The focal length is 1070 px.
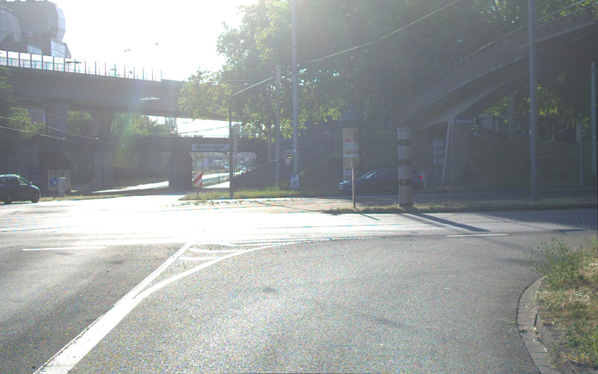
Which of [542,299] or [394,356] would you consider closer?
[394,356]

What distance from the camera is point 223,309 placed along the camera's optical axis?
11.3m

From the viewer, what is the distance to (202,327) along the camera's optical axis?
33.3ft

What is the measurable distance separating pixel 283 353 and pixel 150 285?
5125mm

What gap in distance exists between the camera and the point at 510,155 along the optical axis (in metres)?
75.4

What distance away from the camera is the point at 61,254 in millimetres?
18401

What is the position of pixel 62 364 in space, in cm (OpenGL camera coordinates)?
(-181, -138, -822)

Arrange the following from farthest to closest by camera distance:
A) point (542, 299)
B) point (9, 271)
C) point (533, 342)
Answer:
point (9, 271) > point (542, 299) > point (533, 342)

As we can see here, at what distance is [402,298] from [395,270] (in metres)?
3.00

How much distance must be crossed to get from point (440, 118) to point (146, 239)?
186 feet

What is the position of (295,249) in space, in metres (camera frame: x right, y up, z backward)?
(-0.02, -1.18, -19.03)

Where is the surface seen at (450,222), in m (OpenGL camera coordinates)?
(3.90, -1.00, -27.22)

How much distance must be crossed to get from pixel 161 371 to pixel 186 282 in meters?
5.90

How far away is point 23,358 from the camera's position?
8390 mm

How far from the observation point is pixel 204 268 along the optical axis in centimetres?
1564

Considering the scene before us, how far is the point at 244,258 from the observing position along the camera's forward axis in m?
17.3

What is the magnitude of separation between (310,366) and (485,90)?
5748 cm

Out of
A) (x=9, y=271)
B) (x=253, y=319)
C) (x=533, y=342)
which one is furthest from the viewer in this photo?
(x=9, y=271)

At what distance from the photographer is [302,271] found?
15.3 metres

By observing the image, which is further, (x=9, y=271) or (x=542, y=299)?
(x=9, y=271)

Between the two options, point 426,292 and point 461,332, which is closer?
point 461,332

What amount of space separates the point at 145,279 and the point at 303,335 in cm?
512

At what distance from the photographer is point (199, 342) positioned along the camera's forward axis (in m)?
9.19
